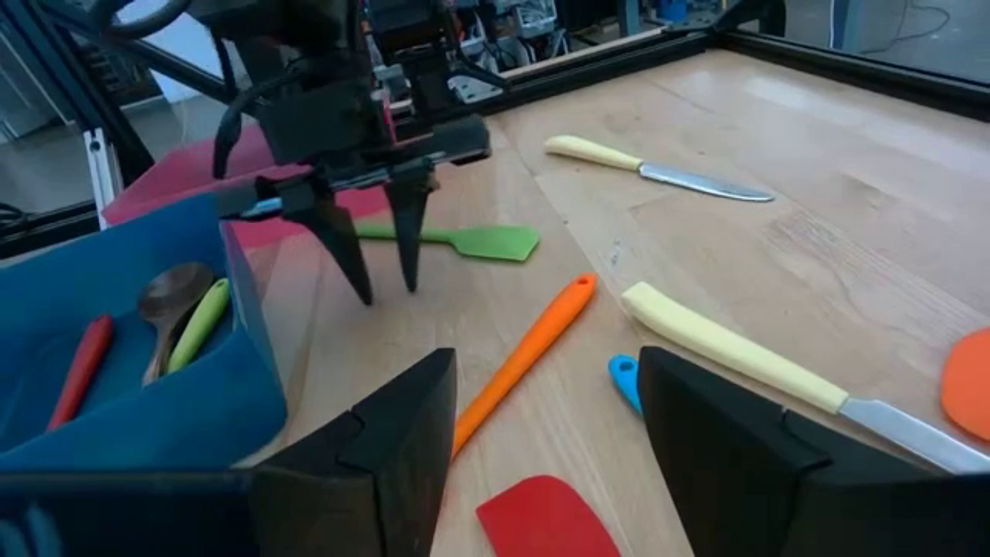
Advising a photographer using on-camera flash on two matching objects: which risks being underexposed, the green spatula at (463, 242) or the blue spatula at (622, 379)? the green spatula
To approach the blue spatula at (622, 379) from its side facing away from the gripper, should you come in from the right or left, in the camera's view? right
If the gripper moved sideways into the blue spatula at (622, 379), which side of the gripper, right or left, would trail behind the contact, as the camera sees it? left
